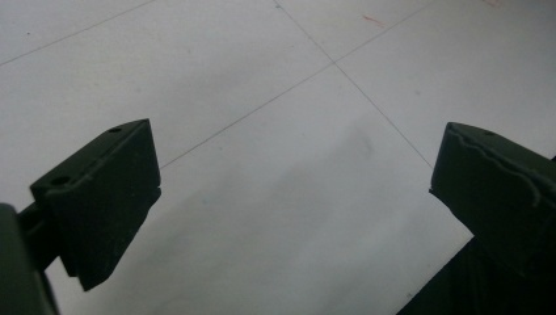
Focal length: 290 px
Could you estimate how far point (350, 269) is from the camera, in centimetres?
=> 12.0 centimetres
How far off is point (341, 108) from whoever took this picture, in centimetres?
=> 14.9 centimetres
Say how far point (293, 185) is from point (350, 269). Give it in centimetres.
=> 4.3 centimetres
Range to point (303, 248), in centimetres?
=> 12.2 centimetres
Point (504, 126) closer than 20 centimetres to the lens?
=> yes
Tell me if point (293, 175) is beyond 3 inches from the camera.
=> yes
